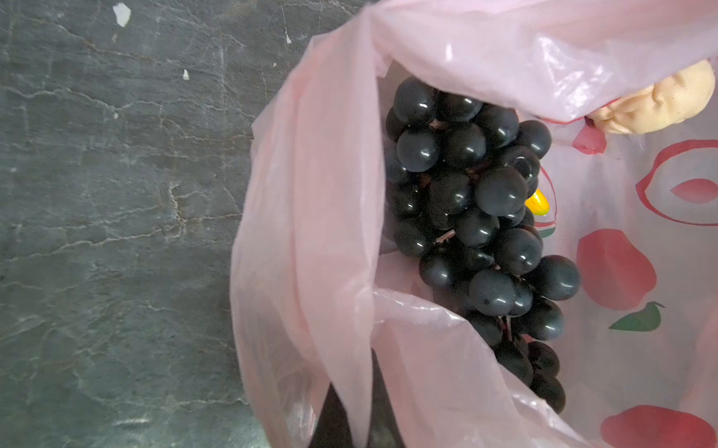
Input: Which is at less depth: pixel (197, 0) or pixel (106, 438)? Tell me briefly.
Output: Pixel (106, 438), by the look of it.
Input: What depth does the camera see pixel (124, 402) at? (in cm) Round it. Tell me briefly.
Output: 10 centimeters, roughly.
Input: Is distance camera to pixel (129, 221) smaller than 30 centimeters? Answer yes or no.
Output: Yes.
Input: Depth estimate for pixel (180, 116), please. (in cm) Round it. Tell me briefly.
Output: Maybe 12 centimeters.
Input: is pixel (110, 195) further away than 5 centimeters from cam
Answer yes or no.
Output: Yes.
Input: Depth reading at pixel (97, 225)? (in cm) Round it. Tell me briefly.
Output: I'd say 11 centimeters.
